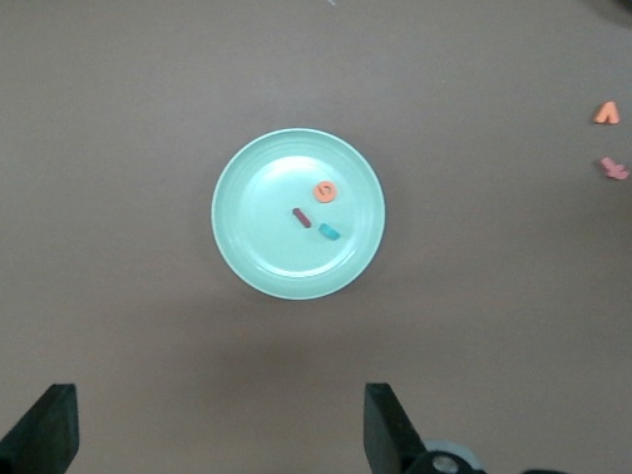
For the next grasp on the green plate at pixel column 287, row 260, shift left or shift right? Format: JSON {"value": "right"}
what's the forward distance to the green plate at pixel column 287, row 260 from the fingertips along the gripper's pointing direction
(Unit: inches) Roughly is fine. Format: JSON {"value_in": 16}
